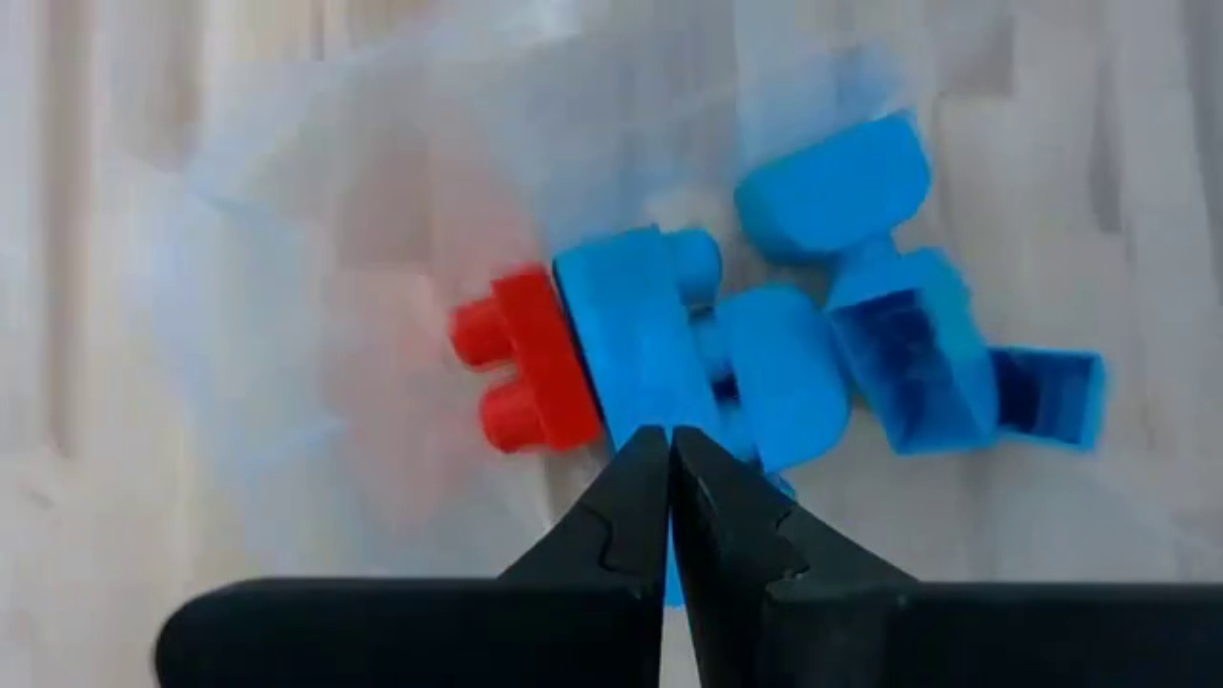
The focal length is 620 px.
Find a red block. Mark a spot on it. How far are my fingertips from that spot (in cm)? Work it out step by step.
Where the fingertips would meet: at (673, 457), depth ≈ 11.0 cm
Red block: at (507, 327), depth ≈ 21.2 cm
Forward = object depth - fingertip depth = 21.2 - 11.0 = 10.2 cm
Right of the fingertips ≈ -4.7 cm
Down from the fingertips ≈ -2.6 cm
Distance = √(forward² + right² + down²) = √(10.2² + (-4.7)² + (-2.6)²) = 11.5 cm
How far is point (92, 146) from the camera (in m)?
0.244
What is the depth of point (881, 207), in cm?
22.7
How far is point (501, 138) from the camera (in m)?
0.260
